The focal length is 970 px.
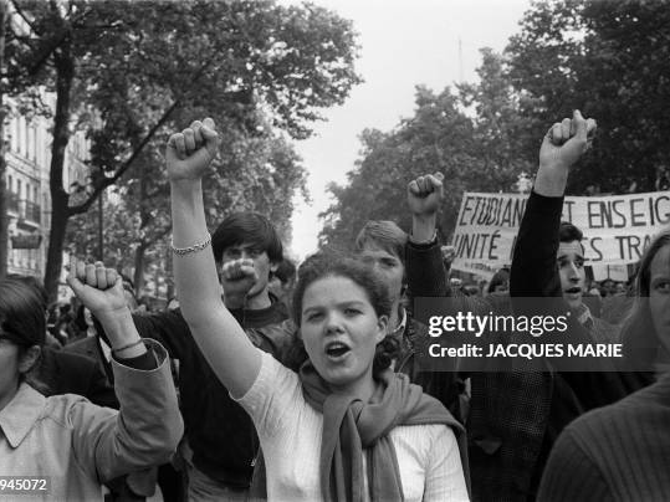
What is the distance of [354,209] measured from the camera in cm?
2953

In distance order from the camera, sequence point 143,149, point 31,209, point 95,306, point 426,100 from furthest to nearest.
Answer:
point 31,209 > point 426,100 > point 143,149 > point 95,306

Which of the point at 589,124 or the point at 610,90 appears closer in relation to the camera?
the point at 589,124

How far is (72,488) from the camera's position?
2543 mm

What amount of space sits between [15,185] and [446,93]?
91.2ft

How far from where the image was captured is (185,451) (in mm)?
3715

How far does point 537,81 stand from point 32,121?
33.8 ft

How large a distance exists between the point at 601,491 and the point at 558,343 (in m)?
1.72

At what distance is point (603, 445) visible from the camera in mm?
1305

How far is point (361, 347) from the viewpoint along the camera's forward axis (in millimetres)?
2529

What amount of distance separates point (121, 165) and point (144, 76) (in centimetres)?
316

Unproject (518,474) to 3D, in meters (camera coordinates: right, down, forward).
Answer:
(0.59, 0.72, 3.13)

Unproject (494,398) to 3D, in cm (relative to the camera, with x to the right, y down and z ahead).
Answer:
(53, 49, 322)

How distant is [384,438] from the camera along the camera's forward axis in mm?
2423

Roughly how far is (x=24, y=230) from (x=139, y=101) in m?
35.6

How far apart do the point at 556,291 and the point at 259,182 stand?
58.5 feet

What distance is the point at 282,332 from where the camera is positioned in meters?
3.85

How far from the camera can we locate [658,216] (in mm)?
7648

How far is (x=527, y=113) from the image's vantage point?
70.7 feet

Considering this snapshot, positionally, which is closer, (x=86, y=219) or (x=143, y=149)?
(x=143, y=149)

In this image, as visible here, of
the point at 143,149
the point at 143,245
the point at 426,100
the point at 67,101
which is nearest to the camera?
the point at 67,101

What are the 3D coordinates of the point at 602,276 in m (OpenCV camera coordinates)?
(3.47, 0.33, 12.59)

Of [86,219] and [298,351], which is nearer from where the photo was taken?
[298,351]
